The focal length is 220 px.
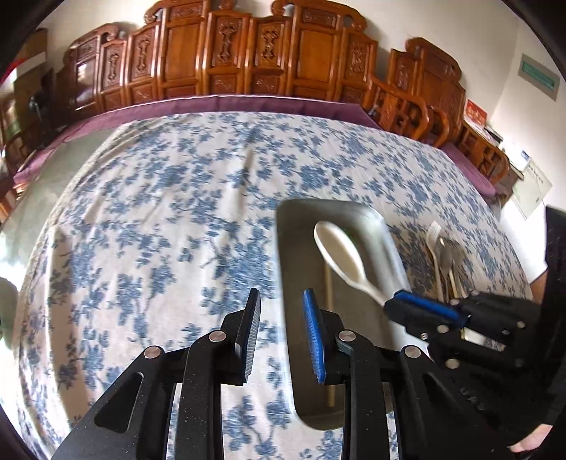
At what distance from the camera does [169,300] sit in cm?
19.3

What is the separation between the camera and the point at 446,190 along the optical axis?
41.2cm

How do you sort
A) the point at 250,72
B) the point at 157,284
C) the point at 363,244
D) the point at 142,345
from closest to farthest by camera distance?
the point at 142,345 < the point at 157,284 < the point at 363,244 < the point at 250,72

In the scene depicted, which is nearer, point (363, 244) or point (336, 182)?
point (363, 244)

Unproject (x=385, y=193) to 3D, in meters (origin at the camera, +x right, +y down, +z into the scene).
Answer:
(0.180, -0.083, 0.347)

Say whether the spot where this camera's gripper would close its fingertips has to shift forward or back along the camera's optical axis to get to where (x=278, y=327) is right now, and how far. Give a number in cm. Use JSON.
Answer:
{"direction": "forward", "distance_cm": 6.4}

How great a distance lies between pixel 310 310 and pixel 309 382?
114mm

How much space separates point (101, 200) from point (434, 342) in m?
0.437

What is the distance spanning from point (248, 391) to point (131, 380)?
135 millimetres

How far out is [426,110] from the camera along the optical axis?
1.848 feet

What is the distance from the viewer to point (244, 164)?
1.112ft

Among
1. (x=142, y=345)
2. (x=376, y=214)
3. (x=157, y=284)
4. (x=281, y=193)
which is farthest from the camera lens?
(x=281, y=193)

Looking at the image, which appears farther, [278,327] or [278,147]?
[278,147]

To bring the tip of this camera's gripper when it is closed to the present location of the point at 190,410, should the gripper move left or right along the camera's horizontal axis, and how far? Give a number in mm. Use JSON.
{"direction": "left", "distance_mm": 25}

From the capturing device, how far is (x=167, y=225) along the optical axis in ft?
0.811

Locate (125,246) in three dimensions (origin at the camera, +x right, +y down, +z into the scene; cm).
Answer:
(-19.7, 0.6, 22.0)

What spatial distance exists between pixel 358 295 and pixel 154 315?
0.704 feet

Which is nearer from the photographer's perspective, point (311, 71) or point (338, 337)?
point (338, 337)

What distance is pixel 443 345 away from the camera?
91 millimetres

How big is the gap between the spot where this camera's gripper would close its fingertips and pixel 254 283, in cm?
9.3

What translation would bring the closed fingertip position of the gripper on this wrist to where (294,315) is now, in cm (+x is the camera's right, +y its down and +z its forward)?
(1.2, 3.7, 7.2)

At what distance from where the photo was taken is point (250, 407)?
0.478ft

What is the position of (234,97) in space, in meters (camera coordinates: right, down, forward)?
(-0.231, -0.684, 0.860)

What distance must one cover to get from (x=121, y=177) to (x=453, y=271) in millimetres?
567

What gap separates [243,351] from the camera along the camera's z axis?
0.247ft

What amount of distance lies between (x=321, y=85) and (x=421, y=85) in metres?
0.688

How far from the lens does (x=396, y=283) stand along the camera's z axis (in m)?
0.193
